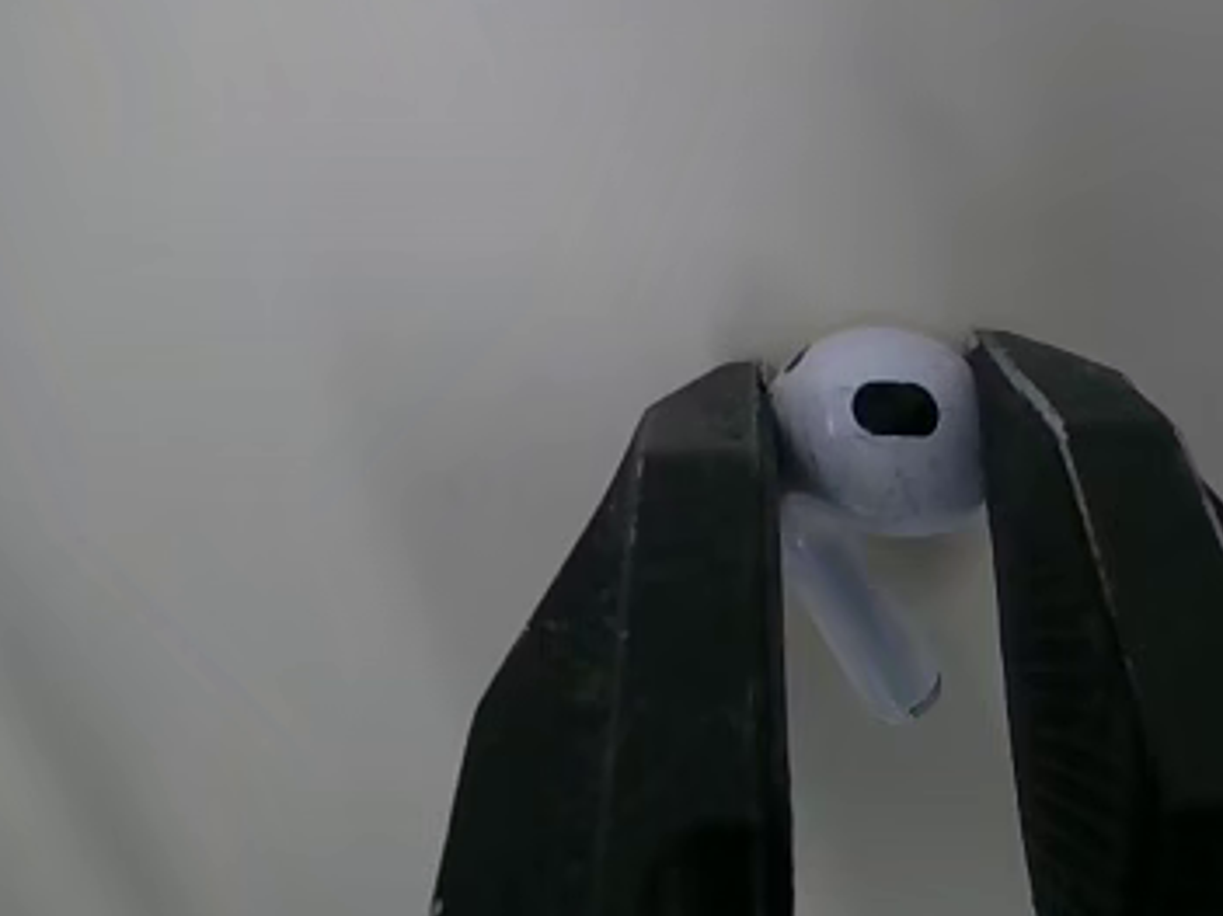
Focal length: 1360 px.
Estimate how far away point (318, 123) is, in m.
0.098
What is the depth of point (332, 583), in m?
0.108
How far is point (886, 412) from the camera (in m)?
0.095
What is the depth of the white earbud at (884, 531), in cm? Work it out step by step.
Real size ~ 3.0 cm
Opposite edges: (868, 328), (899, 720)
Size in pixels = sqrt((899 - 868)**2 + (720 - 328)**2) = 393 px
Depth = focal length * real size / size in pixels = 1360 * 3.0 / 393 = 10.4 cm
